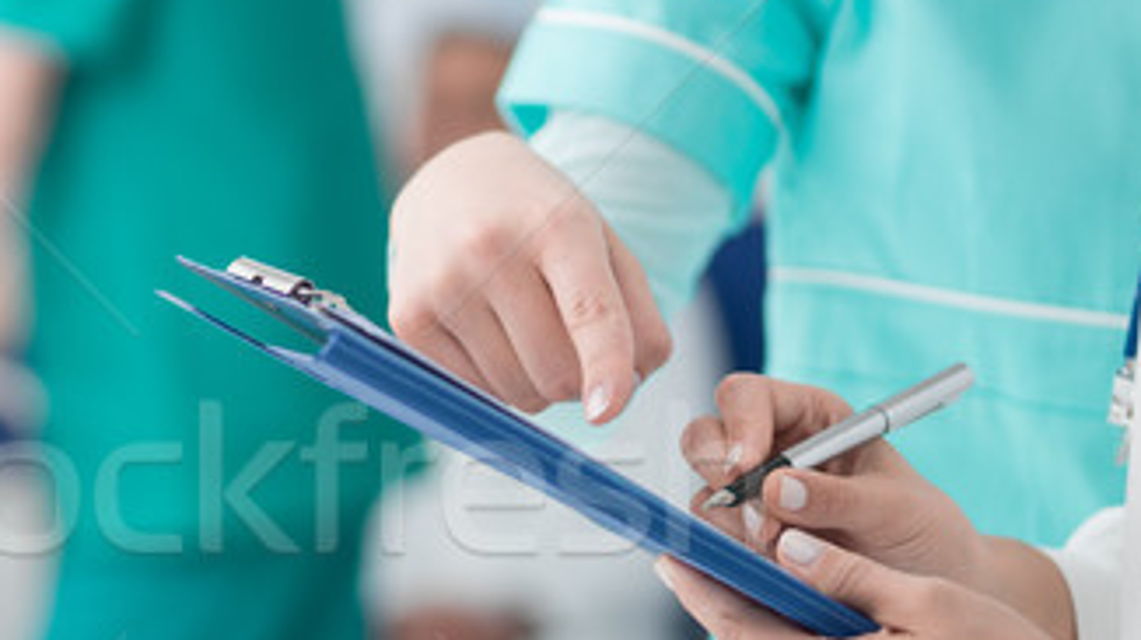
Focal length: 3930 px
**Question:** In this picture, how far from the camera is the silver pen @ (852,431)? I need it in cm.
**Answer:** 155.9

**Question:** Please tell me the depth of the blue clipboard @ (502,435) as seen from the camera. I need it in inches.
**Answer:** 56.2

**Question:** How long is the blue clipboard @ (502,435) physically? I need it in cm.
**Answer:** 28.4

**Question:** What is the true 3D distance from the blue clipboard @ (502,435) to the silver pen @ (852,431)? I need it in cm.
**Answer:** 19.7

